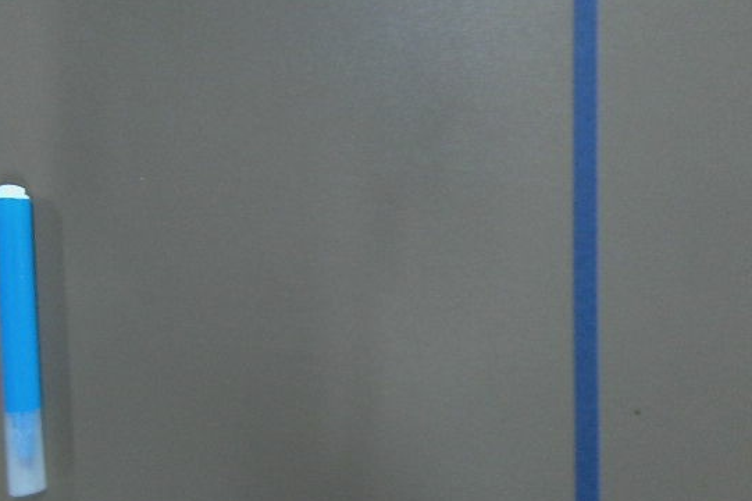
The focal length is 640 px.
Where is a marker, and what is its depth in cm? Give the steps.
Pixel: (11, 206)
Opposite edges: (11, 185), (26, 495)
Apparent size = sqrt((26 - 11)^2 + (495 - 185)^2) = 310 px
Actual size: about 13.7 cm
Distance from the camera = focal length * actual size / apparent size = 640 * 13.7 / 310 = 28.3 cm
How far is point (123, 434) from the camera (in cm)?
28.7
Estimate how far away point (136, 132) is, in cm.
28.9
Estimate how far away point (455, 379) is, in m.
0.277
